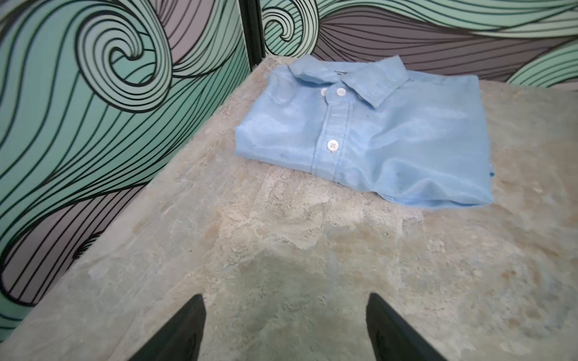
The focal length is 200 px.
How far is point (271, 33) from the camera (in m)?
0.419
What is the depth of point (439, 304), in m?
0.150
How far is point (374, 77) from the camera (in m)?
0.244
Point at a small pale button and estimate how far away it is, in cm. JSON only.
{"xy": [332, 144], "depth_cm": 21.0}
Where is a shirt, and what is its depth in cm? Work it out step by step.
Position in the image: (378, 127)
Endpoints: (261, 94), (489, 153)
Size in the image = sqrt((489 - 261)**2 + (153 - 94)**2) = 236 px
Real size ~ 23.7 cm
Distance from the camera = focal length * real size / size in the image = 200 * 23.7 / 236 = 20.1 cm
